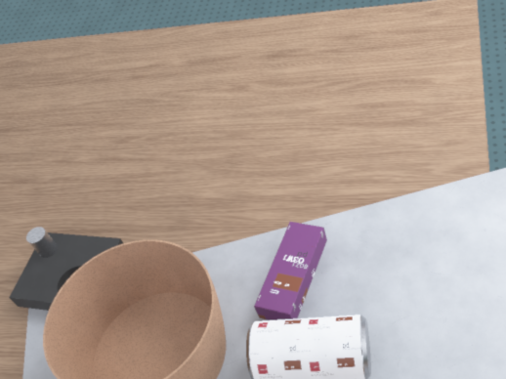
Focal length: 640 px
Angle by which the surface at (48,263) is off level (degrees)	1
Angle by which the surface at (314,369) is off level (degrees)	63
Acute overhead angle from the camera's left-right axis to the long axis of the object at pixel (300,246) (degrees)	68
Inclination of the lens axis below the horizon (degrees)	47
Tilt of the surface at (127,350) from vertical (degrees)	90
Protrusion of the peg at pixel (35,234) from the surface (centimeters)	3.4
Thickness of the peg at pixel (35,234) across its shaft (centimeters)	2.6
